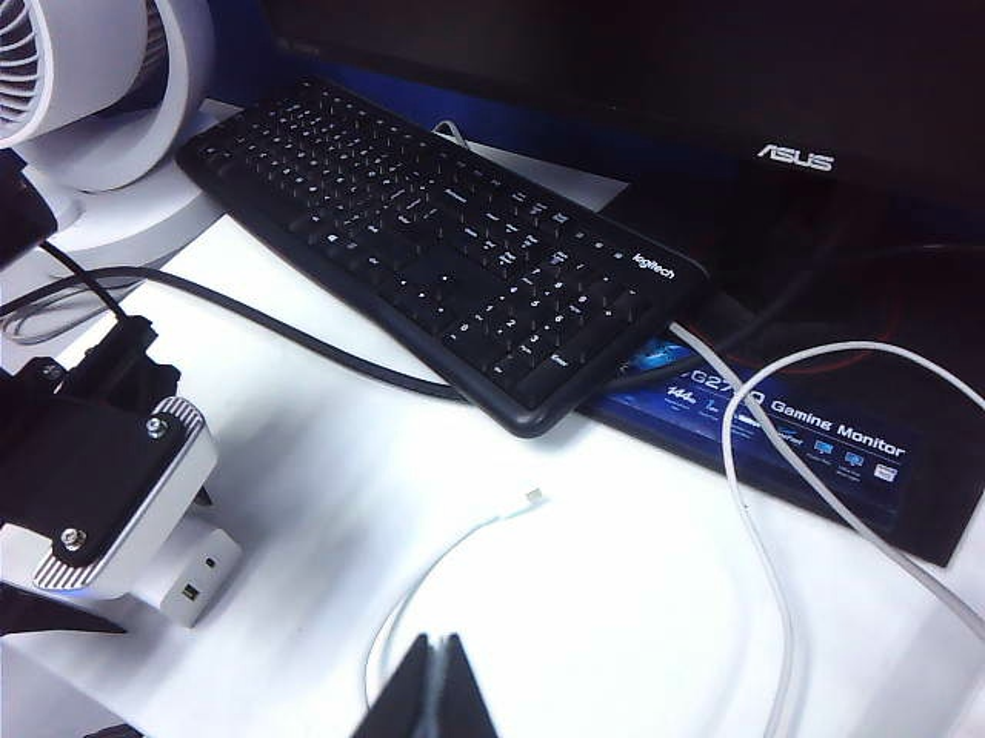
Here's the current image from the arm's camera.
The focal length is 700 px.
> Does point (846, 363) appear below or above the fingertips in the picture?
above
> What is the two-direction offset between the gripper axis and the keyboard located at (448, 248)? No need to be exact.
3 centimeters left, 9 centimeters down
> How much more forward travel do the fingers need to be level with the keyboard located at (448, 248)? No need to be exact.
36 centimeters
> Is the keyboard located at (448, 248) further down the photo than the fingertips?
no
